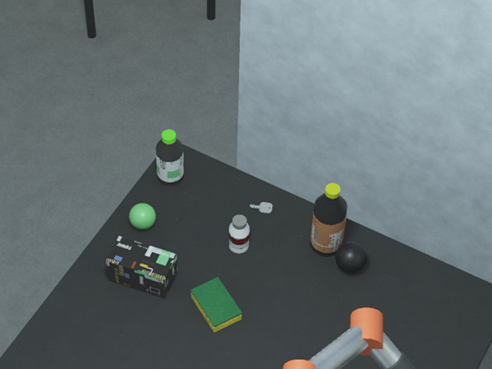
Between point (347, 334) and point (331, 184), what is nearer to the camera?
point (347, 334)

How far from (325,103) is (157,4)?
3.761 ft

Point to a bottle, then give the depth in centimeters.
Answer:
(239, 234), 270.3 centimeters

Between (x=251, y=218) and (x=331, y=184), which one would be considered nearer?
(x=331, y=184)

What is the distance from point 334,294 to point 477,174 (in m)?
0.558

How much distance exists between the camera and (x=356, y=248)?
2687 mm

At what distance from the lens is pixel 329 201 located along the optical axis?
2631mm

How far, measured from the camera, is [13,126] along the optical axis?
148.94 inches

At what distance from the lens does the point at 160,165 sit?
2.815 metres

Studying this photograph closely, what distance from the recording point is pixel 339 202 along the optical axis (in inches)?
103.87

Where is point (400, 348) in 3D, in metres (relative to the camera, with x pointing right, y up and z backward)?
(0.313, -0.334, -2.619)

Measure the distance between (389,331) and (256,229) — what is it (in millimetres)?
372

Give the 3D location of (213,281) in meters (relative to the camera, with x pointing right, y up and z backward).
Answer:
(-0.068, -0.202, -2.678)

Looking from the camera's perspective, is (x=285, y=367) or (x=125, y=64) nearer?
(x=285, y=367)

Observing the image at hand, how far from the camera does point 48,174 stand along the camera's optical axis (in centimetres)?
367.6

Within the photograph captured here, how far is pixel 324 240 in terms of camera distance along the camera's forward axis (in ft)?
8.877

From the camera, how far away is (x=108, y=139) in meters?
3.760

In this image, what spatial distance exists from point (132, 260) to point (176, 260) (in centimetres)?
9.2
